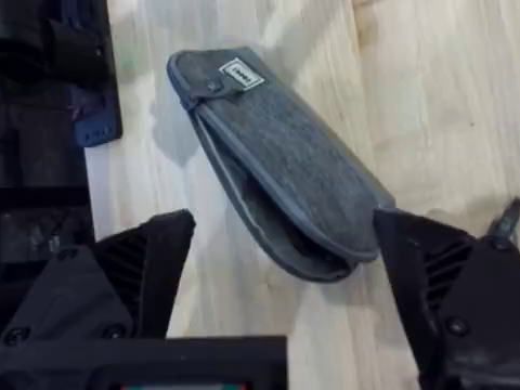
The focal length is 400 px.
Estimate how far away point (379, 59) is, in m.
0.326
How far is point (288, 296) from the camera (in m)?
0.369
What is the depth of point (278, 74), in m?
0.368
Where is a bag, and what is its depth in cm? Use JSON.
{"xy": [287, 152], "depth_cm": 28.0}
